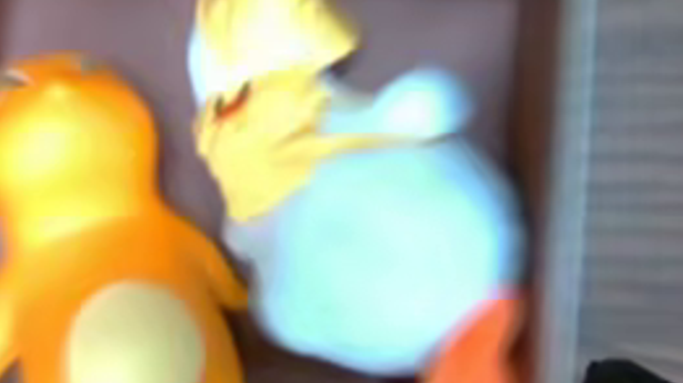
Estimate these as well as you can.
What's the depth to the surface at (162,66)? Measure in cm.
Looks like 29.8 cm.
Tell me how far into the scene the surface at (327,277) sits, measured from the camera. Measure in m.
Approximately 0.239 m.
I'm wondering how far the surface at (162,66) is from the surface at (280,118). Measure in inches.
3.1 in
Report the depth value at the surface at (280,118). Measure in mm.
It's 240 mm away.
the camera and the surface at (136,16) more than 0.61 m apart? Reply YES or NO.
NO
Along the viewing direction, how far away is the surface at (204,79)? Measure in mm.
Its depth is about 244 mm.
